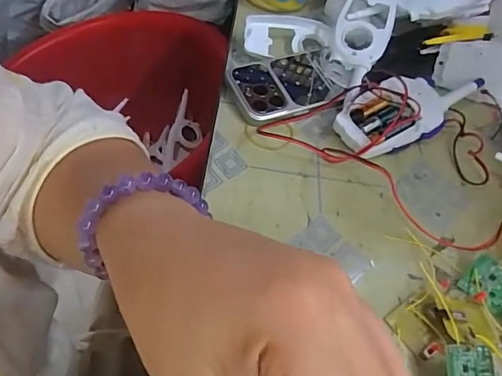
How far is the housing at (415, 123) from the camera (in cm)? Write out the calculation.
Edge pixels: (333, 128), (483, 84)
True size ≈ 15.5 cm
Size in the image = sqrt((483 - 333)^2 + (128 - 84)^2) = 156 px
Focal length ≈ 460 px
Distance = focal length * true size / size in the image = 460 * 15.5 / 156 = 45.7 cm
